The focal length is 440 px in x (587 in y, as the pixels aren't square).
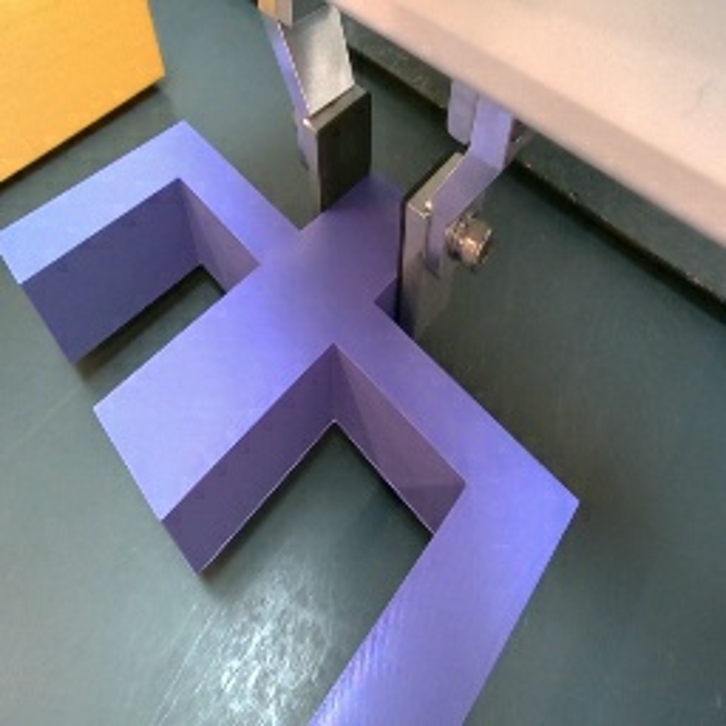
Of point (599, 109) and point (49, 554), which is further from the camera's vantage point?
point (49, 554)

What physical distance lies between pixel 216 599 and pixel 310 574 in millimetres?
27

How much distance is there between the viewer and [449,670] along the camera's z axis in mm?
85

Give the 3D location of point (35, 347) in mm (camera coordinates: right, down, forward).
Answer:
(-116, -4, 159)

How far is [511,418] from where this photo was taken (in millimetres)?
153

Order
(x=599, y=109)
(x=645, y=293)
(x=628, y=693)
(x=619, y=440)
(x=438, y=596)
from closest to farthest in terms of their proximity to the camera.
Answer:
(x=599, y=109)
(x=438, y=596)
(x=628, y=693)
(x=619, y=440)
(x=645, y=293)

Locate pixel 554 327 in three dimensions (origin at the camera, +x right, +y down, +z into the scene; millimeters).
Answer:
(77, -10, 170)

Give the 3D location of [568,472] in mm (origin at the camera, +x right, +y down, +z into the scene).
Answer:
(70, 27, 145)

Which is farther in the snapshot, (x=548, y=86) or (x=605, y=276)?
(x=605, y=276)

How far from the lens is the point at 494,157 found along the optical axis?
10.3cm

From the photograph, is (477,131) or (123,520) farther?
(123,520)

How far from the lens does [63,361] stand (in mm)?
157

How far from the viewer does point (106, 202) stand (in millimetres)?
142

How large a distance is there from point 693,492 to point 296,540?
0.13 m

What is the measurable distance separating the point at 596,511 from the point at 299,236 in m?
0.12

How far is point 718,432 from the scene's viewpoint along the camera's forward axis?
153 millimetres

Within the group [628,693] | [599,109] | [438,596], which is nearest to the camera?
[599,109]

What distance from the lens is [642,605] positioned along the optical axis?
12.8cm

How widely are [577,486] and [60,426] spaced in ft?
0.56

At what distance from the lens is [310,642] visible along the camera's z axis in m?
0.12

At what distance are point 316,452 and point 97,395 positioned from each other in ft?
0.25

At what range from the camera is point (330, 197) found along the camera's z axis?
144 mm

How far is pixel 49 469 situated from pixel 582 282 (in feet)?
0.66
